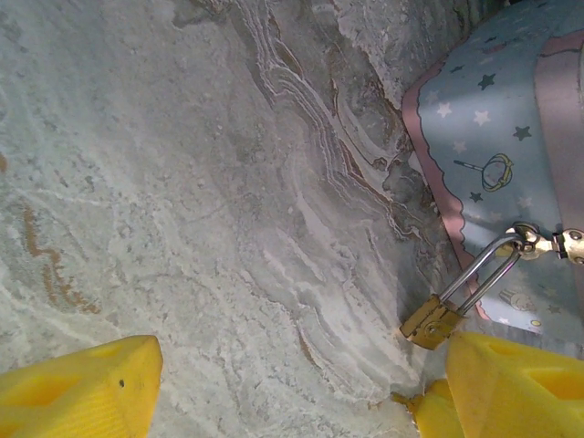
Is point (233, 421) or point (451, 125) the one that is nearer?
point (233, 421)

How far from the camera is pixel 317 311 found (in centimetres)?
15.2

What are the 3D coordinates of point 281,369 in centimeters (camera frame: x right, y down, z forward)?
(-0.6, 6.0, 14.2)

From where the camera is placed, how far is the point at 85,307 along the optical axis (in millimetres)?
99

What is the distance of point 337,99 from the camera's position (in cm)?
15.1

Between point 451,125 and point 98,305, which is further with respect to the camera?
point 451,125

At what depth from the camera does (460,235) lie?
0.203 m

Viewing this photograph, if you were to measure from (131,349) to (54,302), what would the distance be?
0.106 feet

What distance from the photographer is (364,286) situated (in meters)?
0.169

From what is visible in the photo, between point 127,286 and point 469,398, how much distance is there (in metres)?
0.095

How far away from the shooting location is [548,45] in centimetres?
12.9

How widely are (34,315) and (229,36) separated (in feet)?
0.333

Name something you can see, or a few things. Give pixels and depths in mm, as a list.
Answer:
- small brass fitting (547, 243): 165 mm

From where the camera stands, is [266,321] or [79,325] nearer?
[79,325]

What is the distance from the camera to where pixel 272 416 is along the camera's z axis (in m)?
0.141

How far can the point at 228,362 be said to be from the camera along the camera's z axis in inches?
5.03

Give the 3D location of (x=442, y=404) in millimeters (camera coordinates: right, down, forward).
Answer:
(73, 93, 178)

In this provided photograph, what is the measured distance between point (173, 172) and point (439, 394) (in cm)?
17.9
